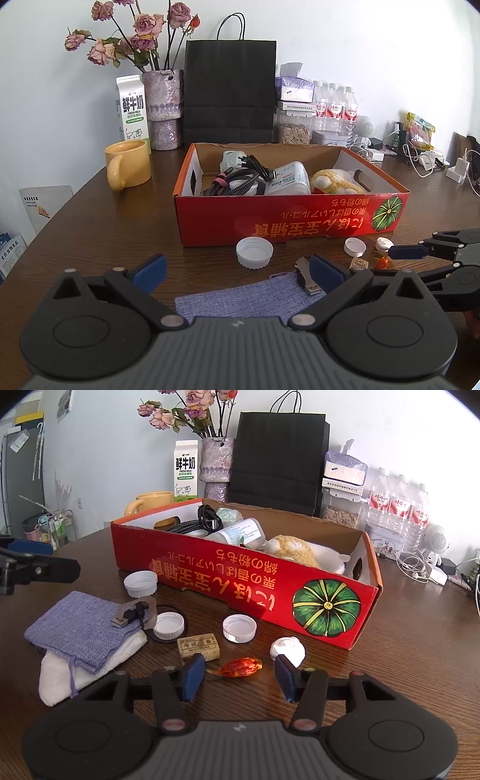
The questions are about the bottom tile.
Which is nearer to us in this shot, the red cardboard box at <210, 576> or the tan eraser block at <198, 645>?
The tan eraser block
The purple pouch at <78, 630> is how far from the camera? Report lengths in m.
0.165 meters
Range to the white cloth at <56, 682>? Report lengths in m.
0.119 meters
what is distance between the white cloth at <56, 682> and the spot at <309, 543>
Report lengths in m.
0.310 meters
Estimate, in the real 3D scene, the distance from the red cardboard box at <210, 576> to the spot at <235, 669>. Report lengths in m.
0.101 meters
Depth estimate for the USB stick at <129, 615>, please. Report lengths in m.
0.180 meters
